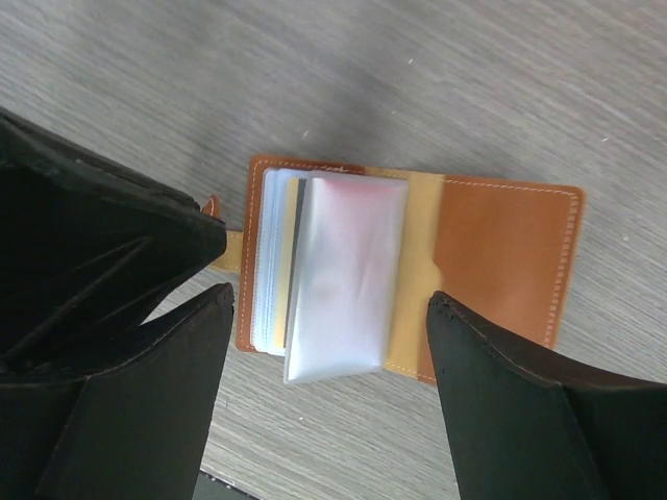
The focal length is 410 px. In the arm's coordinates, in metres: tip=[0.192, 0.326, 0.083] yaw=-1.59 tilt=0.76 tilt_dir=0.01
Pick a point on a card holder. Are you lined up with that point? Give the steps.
Card holder: pixel (490, 242)
Spot straight below the gripper: (331, 280)
Error right in the image ≈ 0.072 m
Error up in the image ≈ 0.018 m
Image right, in the arm's axes = (cos(yaw), sin(yaw)) = (cos(-1.59), sin(-1.59)) = (-0.019, -1.000)
Image up, in the arm's axes = (-sin(yaw), cos(yaw)) = (1.000, -0.019)
Move = error right × image right + error up × image up = 0.072 × (-0.019, -1.000) + 0.018 × (1.000, -0.019) = (0.017, -0.072) m
Goal = tip + move = (0.192, 0.326) + (0.017, -0.072) = (0.209, 0.254) m
Distance to move = √(0.017² + (-0.072)²) = 0.074 m
Lined up (within 0.02 m)? 0.074 ≥ 0.02, so no
